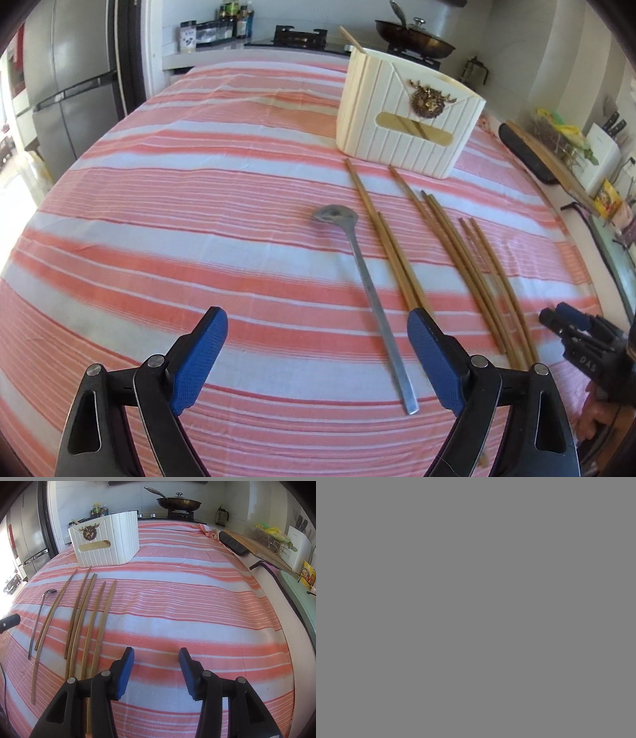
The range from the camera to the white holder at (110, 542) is 21.0 cm.
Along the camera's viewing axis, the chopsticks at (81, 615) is 15.8 cm out.
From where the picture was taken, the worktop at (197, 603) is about 17.1 cm away.
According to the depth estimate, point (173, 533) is 44.9 cm from the camera.
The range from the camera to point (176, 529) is 48.9 cm.
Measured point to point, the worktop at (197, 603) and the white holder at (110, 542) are 21.4 cm apart.
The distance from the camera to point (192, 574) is 21.9 cm.
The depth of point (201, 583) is 20.0 cm.
